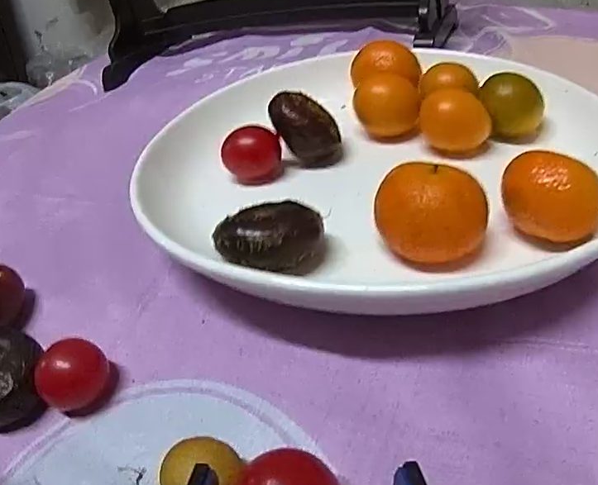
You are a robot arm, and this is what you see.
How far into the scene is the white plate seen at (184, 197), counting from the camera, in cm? 25.2 cm
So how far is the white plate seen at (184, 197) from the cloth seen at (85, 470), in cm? 14.2 cm
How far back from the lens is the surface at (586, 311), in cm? 16.8 cm
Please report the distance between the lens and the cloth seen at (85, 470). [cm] 15.4 cm
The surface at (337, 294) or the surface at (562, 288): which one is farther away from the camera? the surface at (562, 288)
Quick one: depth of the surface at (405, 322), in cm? 18.0 cm
